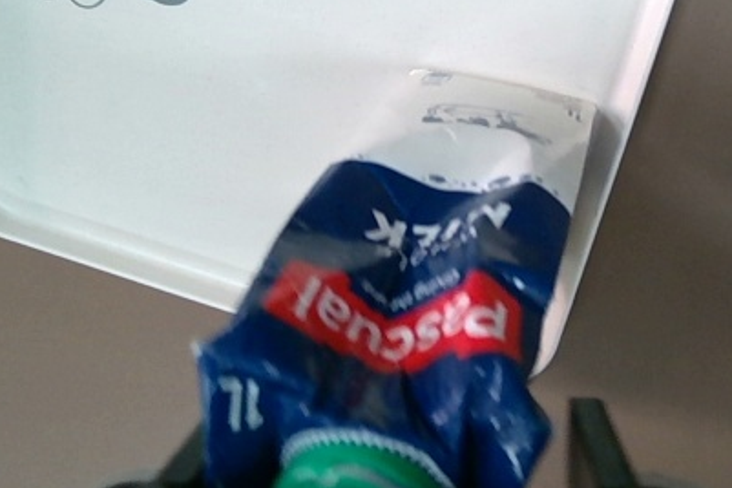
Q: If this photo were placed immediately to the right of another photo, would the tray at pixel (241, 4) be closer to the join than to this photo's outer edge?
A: Yes.
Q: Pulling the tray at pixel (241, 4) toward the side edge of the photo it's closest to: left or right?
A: Left.
